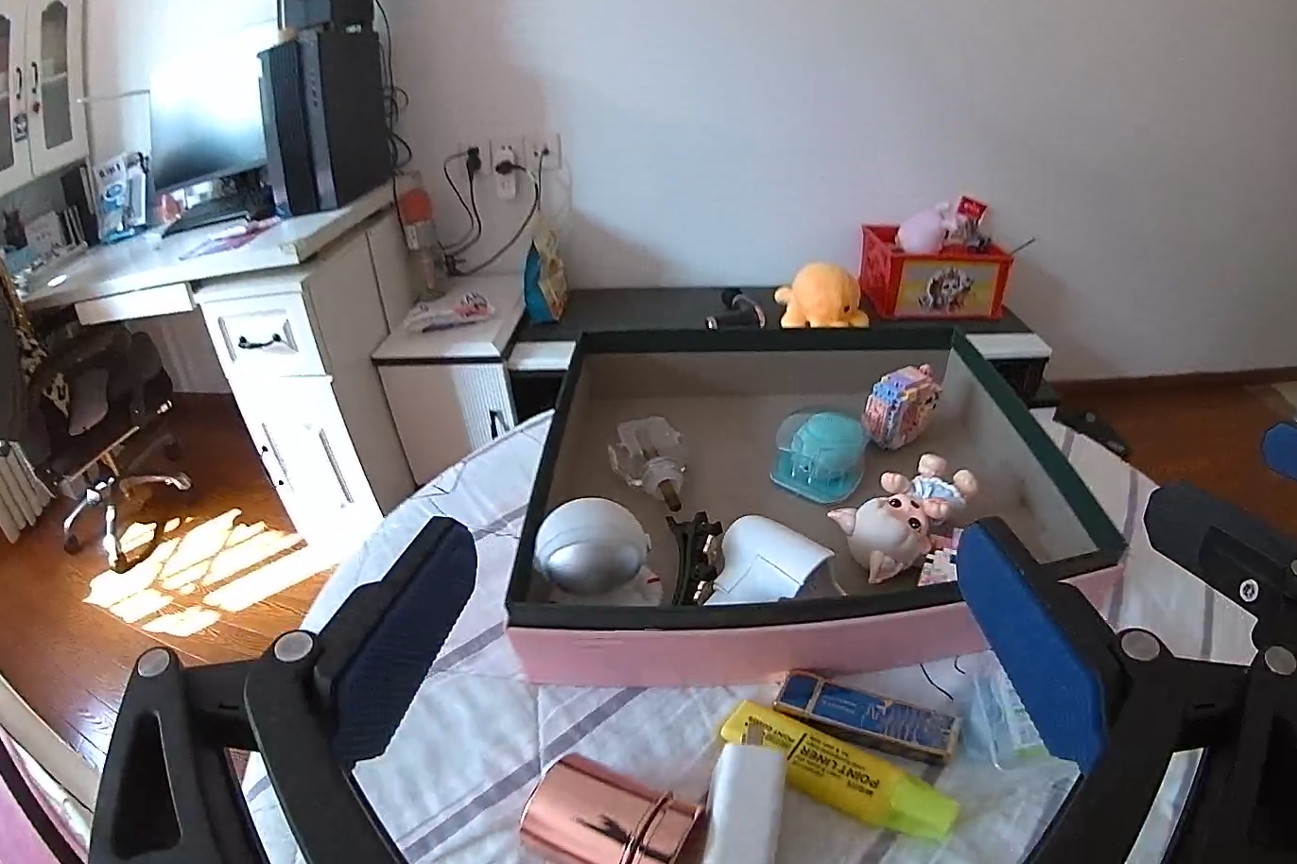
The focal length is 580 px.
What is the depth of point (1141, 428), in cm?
153.6
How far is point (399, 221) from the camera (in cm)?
117.2
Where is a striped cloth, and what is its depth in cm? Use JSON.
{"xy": [499, 687], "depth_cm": 21.7}
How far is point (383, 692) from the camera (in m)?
0.067
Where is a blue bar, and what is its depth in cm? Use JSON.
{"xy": [868, 716], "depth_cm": 19.9}
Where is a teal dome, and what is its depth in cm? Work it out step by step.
Position in the image: (821, 456)
Edges: (811, 501), (828, 410)
Span in the image = sqrt((828 - 811)^2 + (501 - 410)^2) = 93 px
Real span: about 5.7 cm
Depth = focal length * real span / span in the image = 580 * 5.7 / 93 = 35.5 cm
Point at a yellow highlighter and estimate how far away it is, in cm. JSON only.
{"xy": [844, 768], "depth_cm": 17.9}
